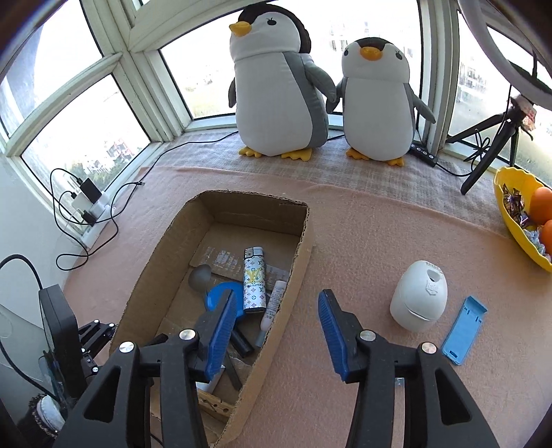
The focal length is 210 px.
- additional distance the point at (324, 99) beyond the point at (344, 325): 22.8 centimetres
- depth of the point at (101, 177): 45.2 centimetres
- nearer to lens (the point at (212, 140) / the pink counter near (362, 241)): The pink counter near (362, 241)
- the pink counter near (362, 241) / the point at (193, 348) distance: 23.0 centimetres
